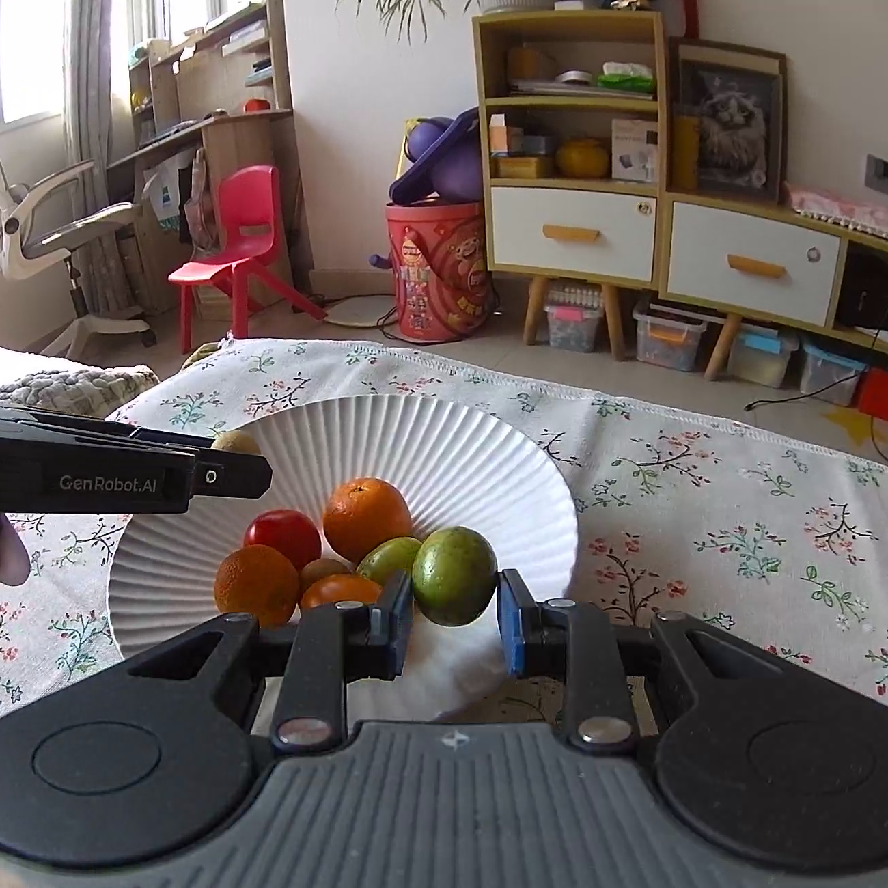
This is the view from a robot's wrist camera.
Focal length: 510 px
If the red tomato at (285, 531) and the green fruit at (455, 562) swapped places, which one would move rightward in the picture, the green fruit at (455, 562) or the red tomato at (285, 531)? the red tomato
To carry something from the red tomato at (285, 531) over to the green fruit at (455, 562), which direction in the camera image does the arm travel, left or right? right
